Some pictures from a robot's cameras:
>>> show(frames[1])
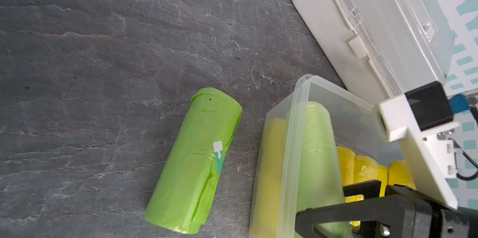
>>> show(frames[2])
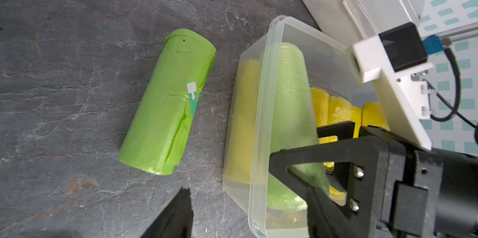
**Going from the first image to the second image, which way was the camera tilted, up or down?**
down

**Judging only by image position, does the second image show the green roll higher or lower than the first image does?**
higher

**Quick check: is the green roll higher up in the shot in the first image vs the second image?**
no

